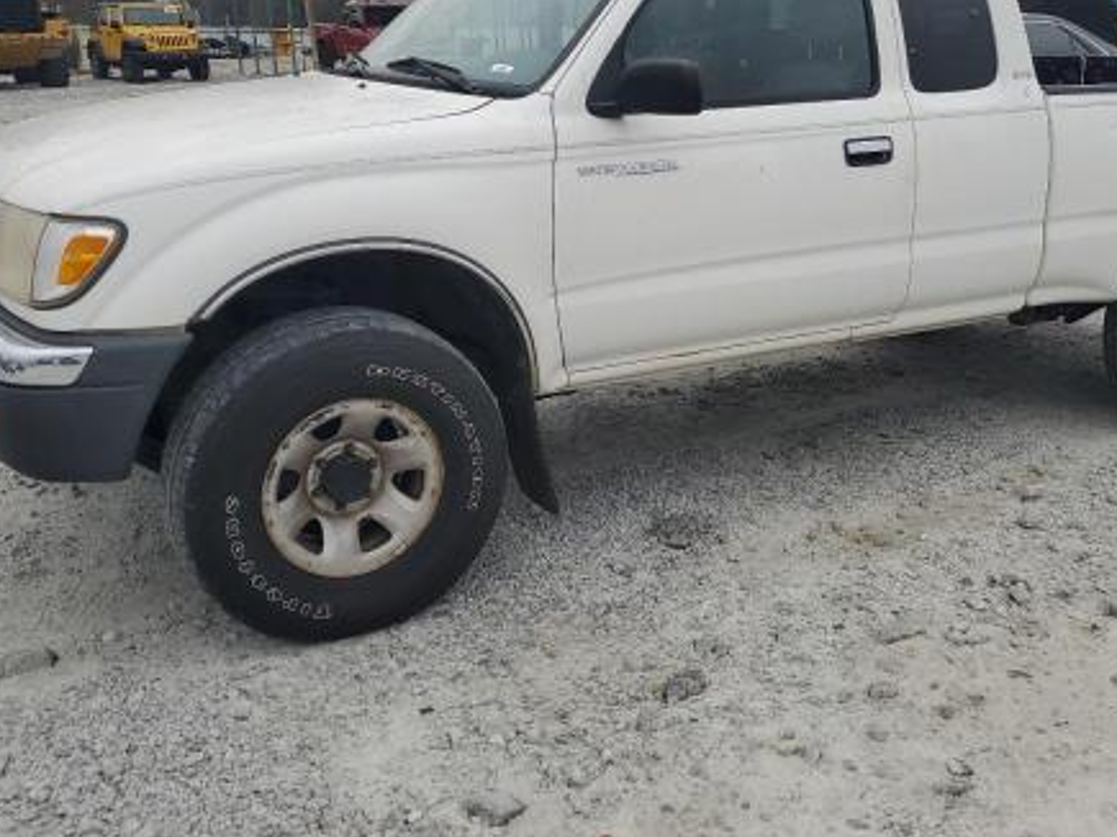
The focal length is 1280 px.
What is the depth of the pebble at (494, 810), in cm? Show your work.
Edges: (462, 808), (526, 808)
Real size ≈ 13.5 cm
Apparent size = 526 - 462 = 64 px
Distance from the camera = focal length · real size / apparent size = 1280 · 13.5 / 64 = 270.0 cm
